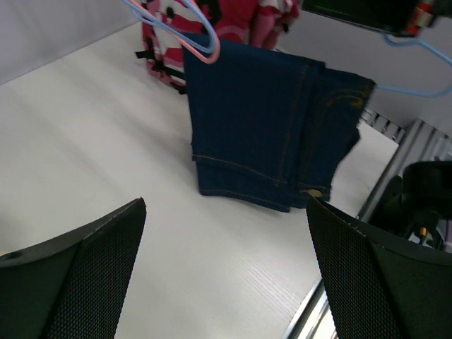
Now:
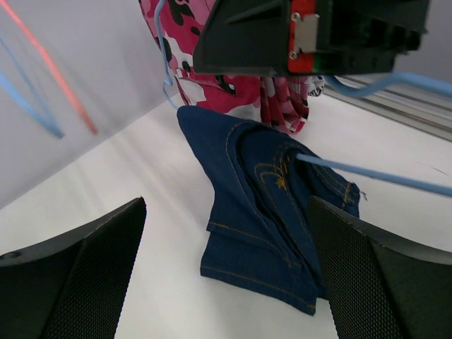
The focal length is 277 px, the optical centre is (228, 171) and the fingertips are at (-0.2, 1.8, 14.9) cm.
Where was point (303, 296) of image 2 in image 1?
[281, 202]
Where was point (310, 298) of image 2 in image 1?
[287, 203]
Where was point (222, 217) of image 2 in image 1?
[206, 150]
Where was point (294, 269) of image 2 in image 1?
[280, 186]
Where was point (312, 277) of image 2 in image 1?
[293, 190]
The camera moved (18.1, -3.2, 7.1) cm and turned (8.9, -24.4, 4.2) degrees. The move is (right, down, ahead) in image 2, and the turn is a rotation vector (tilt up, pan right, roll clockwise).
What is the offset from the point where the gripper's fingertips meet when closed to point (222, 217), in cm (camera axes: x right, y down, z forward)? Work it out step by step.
In image 1: (206, 150)
Lens distortion: small
Corrected for the turn = (206, 150) rotated by (-8.9, 24.4, -4.2) degrees = (328, 191)
Disparity in x = 328 - 222 = 106 px
Pixels from centre = 328 - 228 = 100 px
Depth = (focal length * move right - pixels from centre * move ahead) / disparity = (277 * 18.1 - 100 * 7.1) / 106 = (5013.7 - 710) / 106 = 4303.7 / 106 = 40.6 cm
Right of the camera = (x - centre x) * depth / focal length = (222 - 228) * 40.6 / 277 = -0.9 cm
Down from the camera = (y - centre y) * depth / focal length = (217 - 171) * 40.6 / 277 = 6.7 cm
From the fingertips = (right, down, depth) - fingertips = (-0.9, 6.7, 40.6) - (-0.2, 1.8, 14.9) = (-0.7, 4.9, 25.7) cm
Between the fingers? no
